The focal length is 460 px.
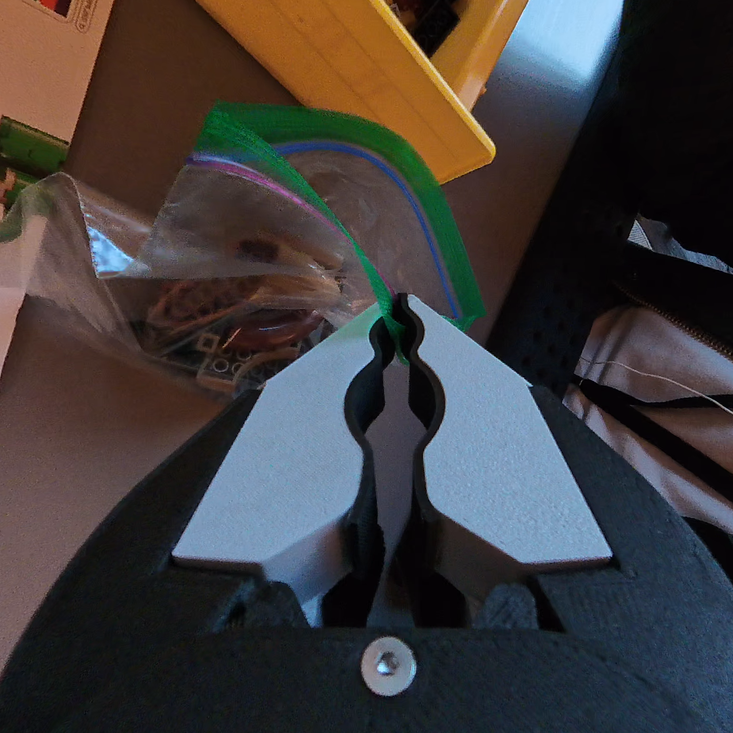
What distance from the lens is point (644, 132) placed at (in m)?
0.329

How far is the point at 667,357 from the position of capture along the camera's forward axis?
1.107 feet

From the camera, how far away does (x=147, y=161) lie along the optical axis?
0.199 m

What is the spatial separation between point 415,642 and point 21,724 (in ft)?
0.141

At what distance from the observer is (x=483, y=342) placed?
33.7 centimetres

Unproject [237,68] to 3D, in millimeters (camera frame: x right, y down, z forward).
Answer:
(-57, -138, 210)

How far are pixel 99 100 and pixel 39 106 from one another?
0.067ft

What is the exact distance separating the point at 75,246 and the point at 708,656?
0.182 m

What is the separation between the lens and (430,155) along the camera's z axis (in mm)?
198

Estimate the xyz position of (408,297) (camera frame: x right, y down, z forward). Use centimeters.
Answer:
(1.3, -2.0, 12.6)

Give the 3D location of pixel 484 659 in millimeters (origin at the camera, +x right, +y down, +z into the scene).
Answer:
(13, 32, 52)

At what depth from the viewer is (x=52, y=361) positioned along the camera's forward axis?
197 millimetres

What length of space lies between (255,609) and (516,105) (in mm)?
351

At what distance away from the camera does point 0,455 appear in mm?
195

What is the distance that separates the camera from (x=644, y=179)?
0.364 m

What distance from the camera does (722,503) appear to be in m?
0.286
